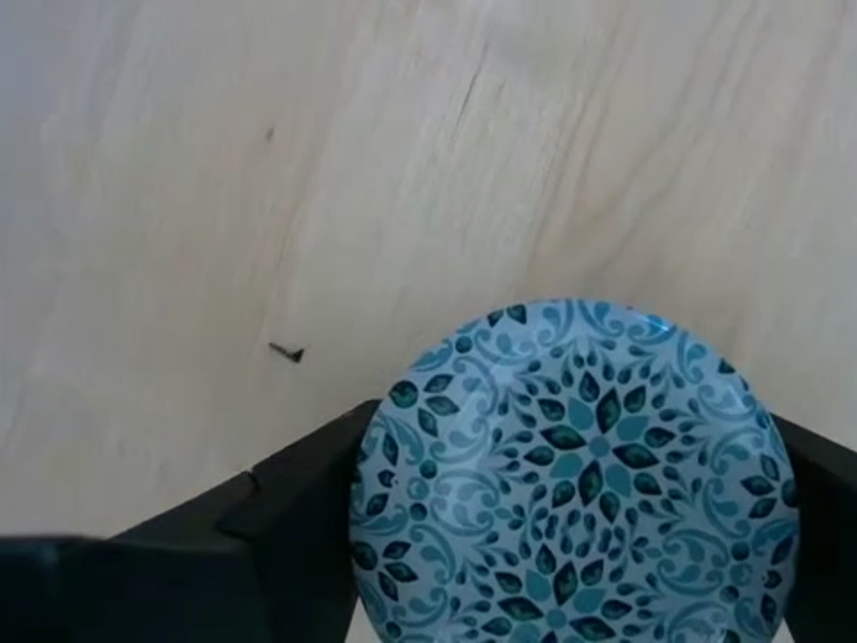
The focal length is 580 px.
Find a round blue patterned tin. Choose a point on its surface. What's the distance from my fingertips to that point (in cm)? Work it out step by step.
Where the fingertips would meet: at (557, 428), depth ≈ 11.0 cm
Round blue patterned tin: at (575, 515), depth ≈ 7.9 cm
Forward = object depth - fingertip depth = 7.9 - 11.0 = -3.1 cm
Right of the fingertips ≈ 0.0 cm
Down from the fingertips ≈ 0.7 cm
Distance = √(forward² + right² + down²) = √((-3.1)² + 0.0² + 0.7²) = 3.2 cm
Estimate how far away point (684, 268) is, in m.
0.117
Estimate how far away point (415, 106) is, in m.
0.120
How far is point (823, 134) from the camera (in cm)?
11.5
